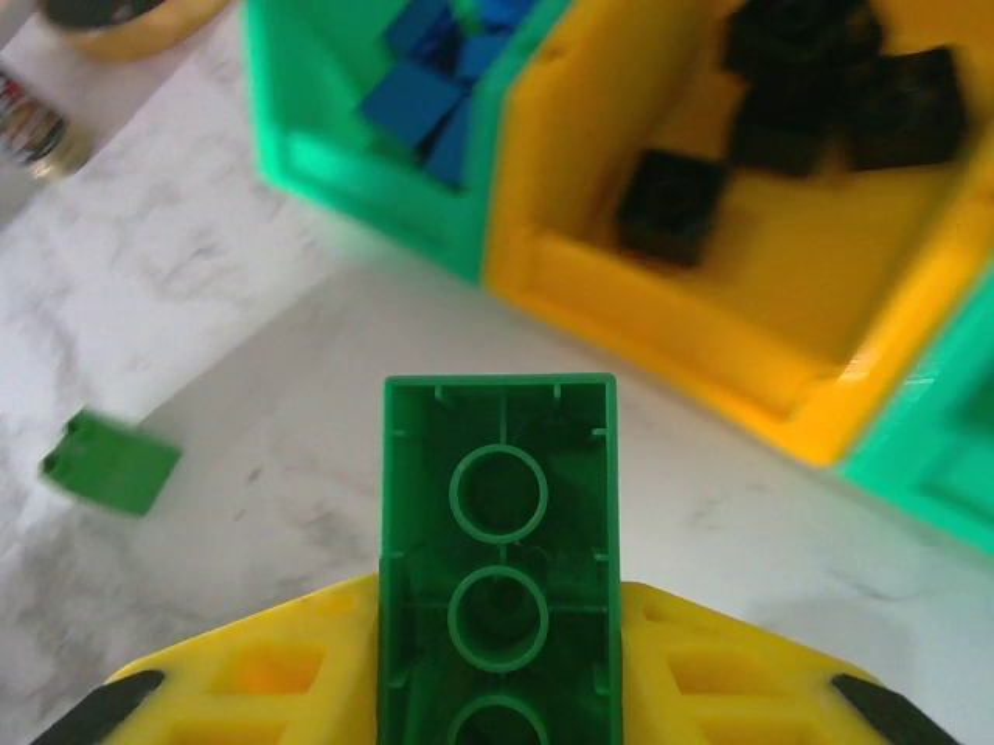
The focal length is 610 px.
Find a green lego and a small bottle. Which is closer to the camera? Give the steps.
Green lego: at (104, 461), depth ≈ 24.1 cm
Small bottle: at (39, 140), depth ≈ 32.1 cm
Comparison: 24.1 < 32.1
Closer: green lego
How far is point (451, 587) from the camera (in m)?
0.084
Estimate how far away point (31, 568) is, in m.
0.263
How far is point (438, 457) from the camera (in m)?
0.091
